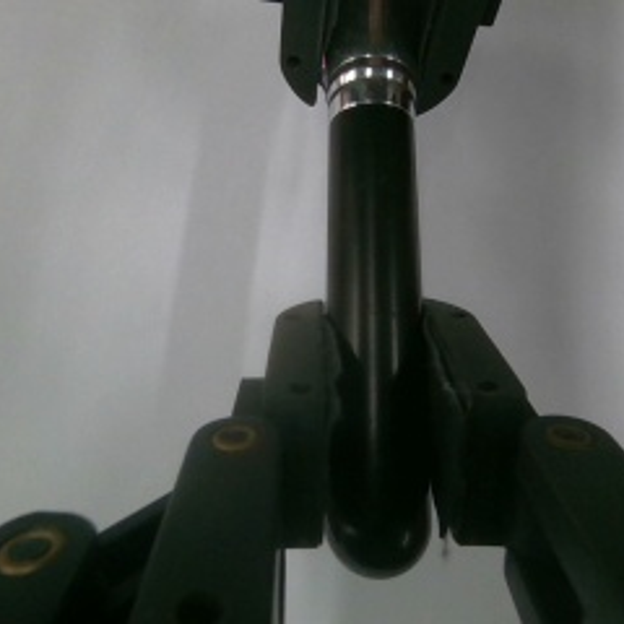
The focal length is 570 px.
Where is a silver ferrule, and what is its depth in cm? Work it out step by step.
Pixel: (367, 81)
Edge pixels: (328, 87), (411, 84)
Size in pixels = √((411 − 328)² + (87 − 84)²) = 83 px
Actual size ≈ 1.4 cm
Distance = focal length × actual size / size in pixels = 570 × 1.4 / 83 = 9.6 cm
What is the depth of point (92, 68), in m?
0.165
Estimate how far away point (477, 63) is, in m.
0.176
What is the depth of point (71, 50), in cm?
16.6
